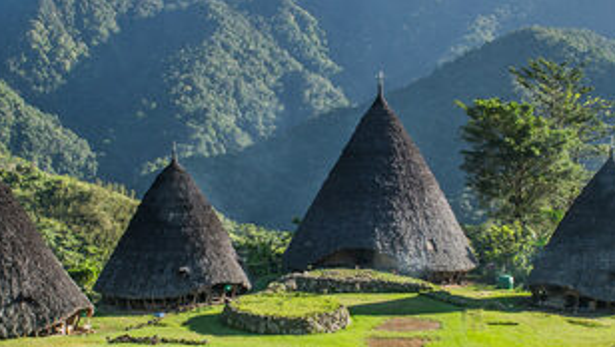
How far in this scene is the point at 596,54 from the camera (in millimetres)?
76103

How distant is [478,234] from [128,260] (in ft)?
55.1

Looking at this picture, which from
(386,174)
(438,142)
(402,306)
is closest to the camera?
(402,306)

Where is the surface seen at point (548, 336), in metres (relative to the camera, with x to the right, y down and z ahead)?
(5.90, 4.01, 20.19)

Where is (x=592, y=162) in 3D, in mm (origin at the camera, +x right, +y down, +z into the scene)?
(24046, -853, 70511)

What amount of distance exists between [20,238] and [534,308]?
584 inches

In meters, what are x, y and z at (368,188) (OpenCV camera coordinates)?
(2.10, 0.54, 28.58)

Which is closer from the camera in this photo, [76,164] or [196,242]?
[196,242]

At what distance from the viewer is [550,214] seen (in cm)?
3817

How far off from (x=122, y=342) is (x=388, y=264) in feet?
38.2

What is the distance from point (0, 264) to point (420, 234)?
14185mm

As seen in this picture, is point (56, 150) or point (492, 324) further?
point (56, 150)

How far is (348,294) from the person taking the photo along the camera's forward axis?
82.5 feet

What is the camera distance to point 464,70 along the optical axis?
79992 millimetres

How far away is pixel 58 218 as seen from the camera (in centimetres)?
4776

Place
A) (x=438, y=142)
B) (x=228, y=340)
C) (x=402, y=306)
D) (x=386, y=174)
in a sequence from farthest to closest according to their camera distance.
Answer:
(x=438, y=142) > (x=386, y=174) > (x=402, y=306) > (x=228, y=340)

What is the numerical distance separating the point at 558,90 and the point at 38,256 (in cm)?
3183

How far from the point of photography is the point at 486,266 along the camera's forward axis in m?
32.0

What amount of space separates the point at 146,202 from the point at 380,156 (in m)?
8.58

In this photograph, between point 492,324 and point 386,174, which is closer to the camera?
point 492,324

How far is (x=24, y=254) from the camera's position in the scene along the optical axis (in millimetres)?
20313

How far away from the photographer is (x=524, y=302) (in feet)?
83.4

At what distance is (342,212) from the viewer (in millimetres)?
28510
